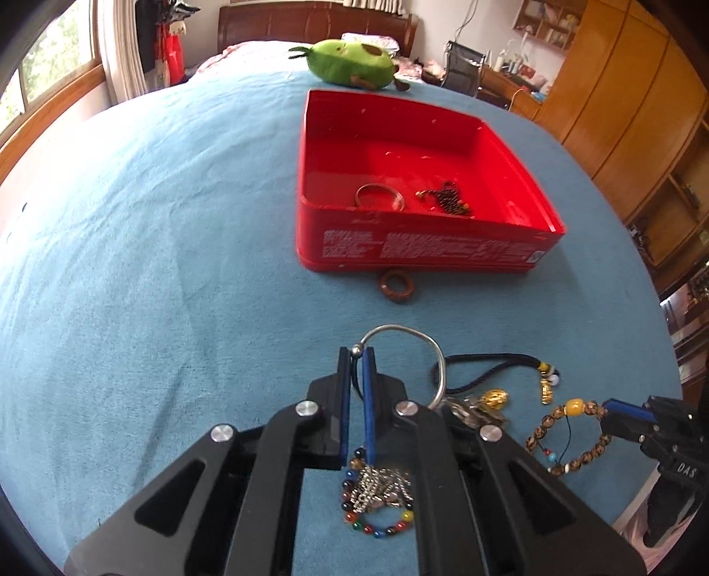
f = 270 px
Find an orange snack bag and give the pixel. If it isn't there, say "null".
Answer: null
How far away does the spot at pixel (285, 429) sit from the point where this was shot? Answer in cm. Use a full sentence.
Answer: By my estimate, the spot at pixel (285, 429) is 6.9 cm from the camera.
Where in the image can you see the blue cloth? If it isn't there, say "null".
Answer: (155, 265)
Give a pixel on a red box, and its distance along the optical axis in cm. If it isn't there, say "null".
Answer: (425, 252), 20.4 cm
